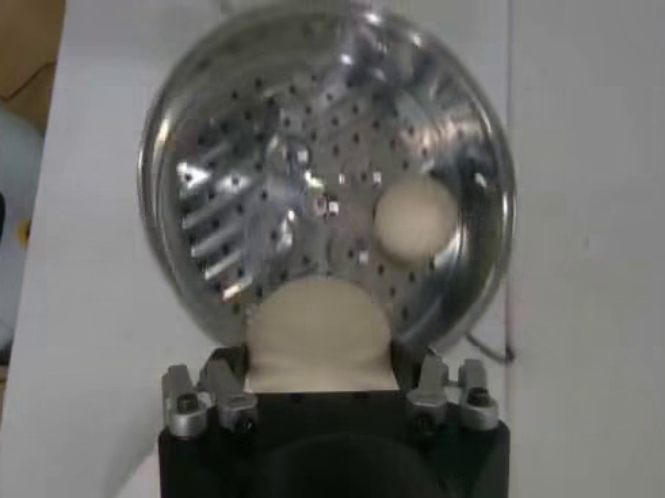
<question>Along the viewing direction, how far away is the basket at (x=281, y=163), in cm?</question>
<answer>The basket at (x=281, y=163) sits about 40.3cm away.</answer>
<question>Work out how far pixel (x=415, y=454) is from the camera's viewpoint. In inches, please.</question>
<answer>5.4in or so.</answer>
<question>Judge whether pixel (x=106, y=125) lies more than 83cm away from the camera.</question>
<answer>No.</answer>
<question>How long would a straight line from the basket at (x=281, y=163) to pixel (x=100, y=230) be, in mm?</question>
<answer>Straight line: 244mm.</answer>
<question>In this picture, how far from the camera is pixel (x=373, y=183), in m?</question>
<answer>Close to 0.419m.</answer>
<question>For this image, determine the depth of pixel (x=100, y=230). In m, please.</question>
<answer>Roughly 0.495m.</answer>
